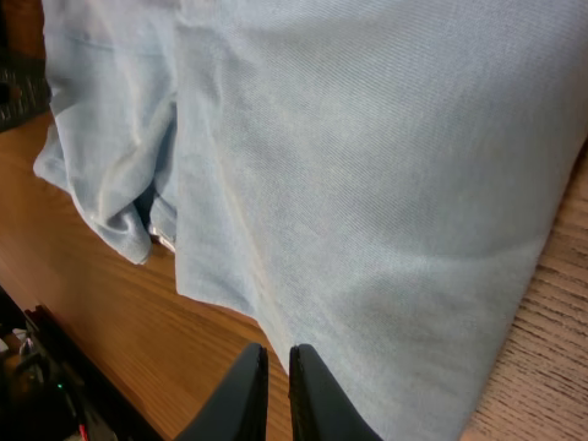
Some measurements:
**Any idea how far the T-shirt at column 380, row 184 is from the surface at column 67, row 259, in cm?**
37.9cm

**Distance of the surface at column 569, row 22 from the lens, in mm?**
100mm

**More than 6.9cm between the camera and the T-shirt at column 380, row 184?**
yes

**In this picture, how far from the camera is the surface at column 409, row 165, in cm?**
11.6cm

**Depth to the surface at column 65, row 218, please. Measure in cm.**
37.5cm

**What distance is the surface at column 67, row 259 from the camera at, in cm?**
39.6cm

